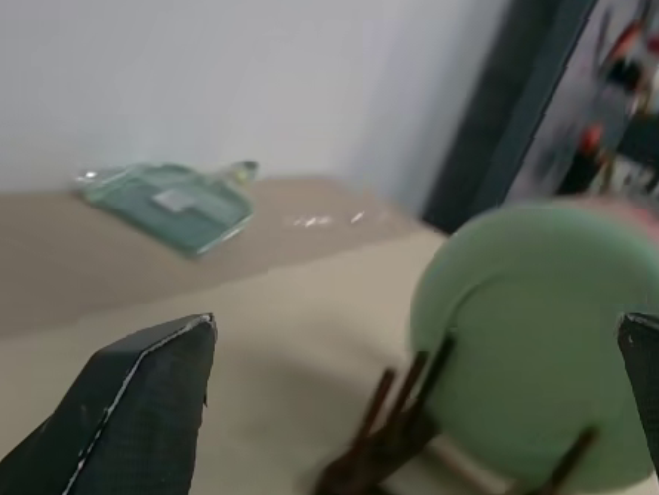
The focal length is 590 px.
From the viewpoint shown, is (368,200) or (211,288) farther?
(368,200)

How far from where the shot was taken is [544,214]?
0.328 meters

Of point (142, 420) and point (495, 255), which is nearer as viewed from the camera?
point (142, 420)

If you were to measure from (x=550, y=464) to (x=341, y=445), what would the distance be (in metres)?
0.131

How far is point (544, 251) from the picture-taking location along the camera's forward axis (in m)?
0.326

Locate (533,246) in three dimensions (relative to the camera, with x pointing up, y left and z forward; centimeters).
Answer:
(0.0, -11.7, 32.9)

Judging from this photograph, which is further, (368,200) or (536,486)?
(368,200)

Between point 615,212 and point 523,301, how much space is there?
72 millimetres

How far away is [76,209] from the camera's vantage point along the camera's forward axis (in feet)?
1.866

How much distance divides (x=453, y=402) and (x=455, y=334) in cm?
4.7

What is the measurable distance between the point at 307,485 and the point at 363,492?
0.109 feet

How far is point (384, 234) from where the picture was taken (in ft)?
2.576

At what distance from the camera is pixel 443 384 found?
37.8 centimetres

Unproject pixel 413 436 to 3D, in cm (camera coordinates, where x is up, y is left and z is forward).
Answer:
(-12.6, -5.6, 38.1)

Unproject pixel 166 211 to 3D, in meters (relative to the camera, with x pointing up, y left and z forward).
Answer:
(0.036, 0.164, 0.603)

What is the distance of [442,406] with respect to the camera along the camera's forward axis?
38.2 cm

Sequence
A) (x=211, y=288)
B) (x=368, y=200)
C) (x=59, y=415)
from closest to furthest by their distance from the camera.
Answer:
(x=59, y=415), (x=211, y=288), (x=368, y=200)

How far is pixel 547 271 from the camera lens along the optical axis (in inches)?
12.85

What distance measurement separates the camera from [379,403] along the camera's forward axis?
14.35 inches

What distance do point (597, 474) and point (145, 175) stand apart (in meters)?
0.518

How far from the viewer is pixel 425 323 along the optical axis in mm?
382

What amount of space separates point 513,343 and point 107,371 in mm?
307

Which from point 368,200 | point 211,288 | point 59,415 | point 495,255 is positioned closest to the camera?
point 59,415
